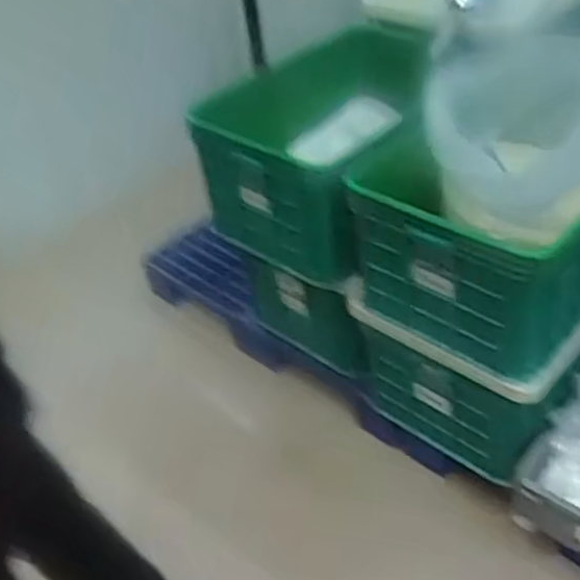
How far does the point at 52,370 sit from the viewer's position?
89.14 inches

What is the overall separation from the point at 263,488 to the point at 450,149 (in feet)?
3.59

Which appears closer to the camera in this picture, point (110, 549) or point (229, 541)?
point (110, 549)

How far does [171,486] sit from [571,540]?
117.4 cm

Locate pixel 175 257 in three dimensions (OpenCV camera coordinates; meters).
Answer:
(-0.366, -0.104, 2.334)

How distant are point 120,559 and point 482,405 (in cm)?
77.3

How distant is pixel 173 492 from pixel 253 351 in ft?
1.54

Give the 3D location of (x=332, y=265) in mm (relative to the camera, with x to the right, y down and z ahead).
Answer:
(91, -53, 1508)

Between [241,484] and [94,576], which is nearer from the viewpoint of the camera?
[94,576]

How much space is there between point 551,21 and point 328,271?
2.735ft

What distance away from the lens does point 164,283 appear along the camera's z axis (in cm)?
239.6

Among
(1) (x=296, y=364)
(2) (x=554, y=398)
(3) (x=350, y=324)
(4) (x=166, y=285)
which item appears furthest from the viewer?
(4) (x=166, y=285)

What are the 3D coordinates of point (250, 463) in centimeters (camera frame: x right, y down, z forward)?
(-11.3, 50.6, 210.0)

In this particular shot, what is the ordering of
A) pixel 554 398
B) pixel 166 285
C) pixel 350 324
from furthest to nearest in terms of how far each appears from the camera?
pixel 166 285
pixel 350 324
pixel 554 398

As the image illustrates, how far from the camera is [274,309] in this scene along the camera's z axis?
6.435 feet

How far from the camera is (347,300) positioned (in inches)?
60.85

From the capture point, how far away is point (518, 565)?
163.9cm

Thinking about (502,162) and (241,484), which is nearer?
(502,162)

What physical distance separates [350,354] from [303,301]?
0.19 metres

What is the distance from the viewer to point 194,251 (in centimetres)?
230.2

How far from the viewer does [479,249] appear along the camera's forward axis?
3.846 ft

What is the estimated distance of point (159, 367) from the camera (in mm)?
2310

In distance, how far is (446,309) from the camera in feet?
4.38
